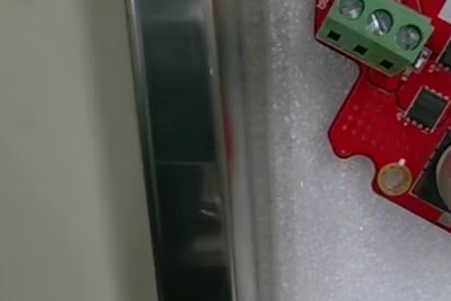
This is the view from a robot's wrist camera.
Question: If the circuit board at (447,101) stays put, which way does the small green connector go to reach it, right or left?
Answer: Right

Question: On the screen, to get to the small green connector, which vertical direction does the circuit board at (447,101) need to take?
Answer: Up

